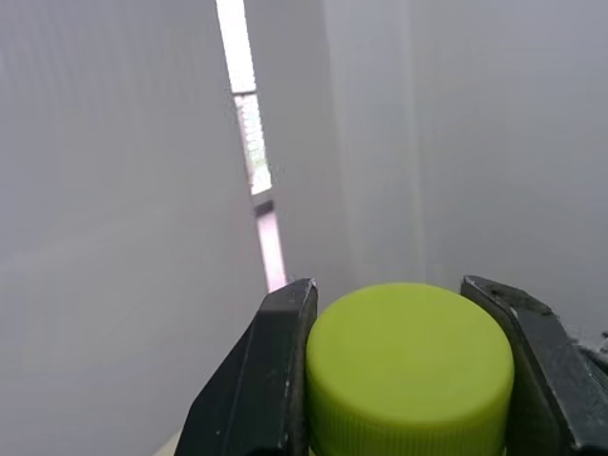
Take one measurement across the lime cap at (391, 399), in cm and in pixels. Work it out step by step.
Physical size: about 2.8 cm
Edge pixels: (307, 399), (509, 399)
Apparent size = 509 - 307 = 202 px
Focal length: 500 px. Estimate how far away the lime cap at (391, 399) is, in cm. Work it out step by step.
Depth = focal length * physical size / apparent size = 500 * 2.8 / 202 = 6.9 cm
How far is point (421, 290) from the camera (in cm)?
8.7
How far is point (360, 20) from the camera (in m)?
0.92
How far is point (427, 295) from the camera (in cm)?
8.6
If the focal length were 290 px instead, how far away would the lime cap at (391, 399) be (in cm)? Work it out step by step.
Depth = focal length * physical size / apparent size = 290 * 2.8 / 202 = 4.0 cm
